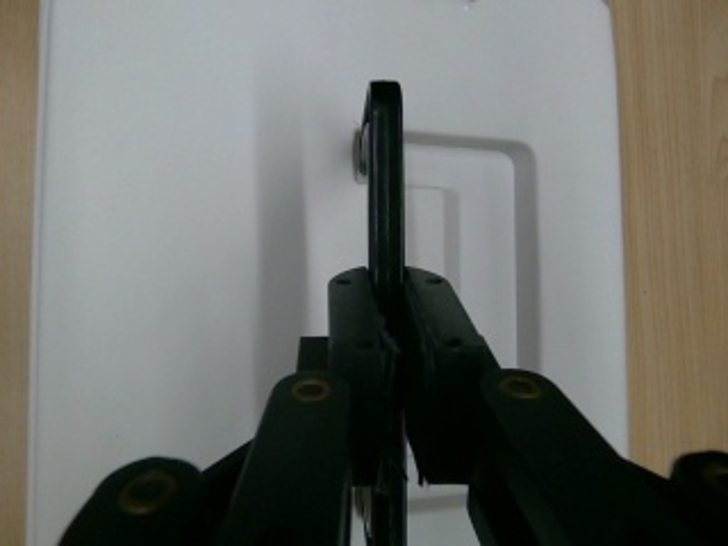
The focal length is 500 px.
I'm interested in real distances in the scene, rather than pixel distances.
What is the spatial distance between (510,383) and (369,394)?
22mm

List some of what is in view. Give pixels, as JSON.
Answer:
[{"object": "thin black handle", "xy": [385, 171]}, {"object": "white lid", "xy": [169, 228]}]

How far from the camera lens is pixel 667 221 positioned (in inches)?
14.11

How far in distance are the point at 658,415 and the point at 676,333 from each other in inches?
2.31

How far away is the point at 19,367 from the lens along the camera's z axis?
254 mm

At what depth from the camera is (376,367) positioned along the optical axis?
0.257 ft

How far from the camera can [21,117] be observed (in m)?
0.260

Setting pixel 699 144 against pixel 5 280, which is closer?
pixel 5 280

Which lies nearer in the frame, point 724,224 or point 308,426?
point 308,426

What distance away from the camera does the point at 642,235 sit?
1.156 ft

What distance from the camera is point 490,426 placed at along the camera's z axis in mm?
70

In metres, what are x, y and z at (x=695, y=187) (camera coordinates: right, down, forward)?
(0.239, -0.062, 0.366)

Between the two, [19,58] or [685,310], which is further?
[685,310]

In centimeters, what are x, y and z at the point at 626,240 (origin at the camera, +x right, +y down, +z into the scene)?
(18.1, -2.3, 34.9)

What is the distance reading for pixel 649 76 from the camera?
362mm

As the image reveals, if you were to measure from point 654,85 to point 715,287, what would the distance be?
15.3 cm

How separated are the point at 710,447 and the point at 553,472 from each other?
386mm

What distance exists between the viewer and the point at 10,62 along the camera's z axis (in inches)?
10.23
